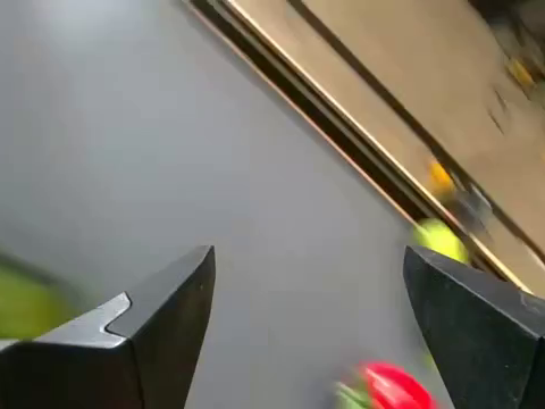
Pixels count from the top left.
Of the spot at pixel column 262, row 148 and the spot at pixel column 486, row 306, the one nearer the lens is the spot at pixel column 486, row 306.
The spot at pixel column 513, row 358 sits 6 centimetres from the camera.
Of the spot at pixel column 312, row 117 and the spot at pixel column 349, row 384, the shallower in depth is the spot at pixel column 349, row 384.
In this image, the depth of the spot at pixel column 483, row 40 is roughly 213 centimetres.
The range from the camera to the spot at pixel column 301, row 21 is 165 centimetres.
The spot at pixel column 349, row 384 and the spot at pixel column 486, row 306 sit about 28 centimetres from each other.
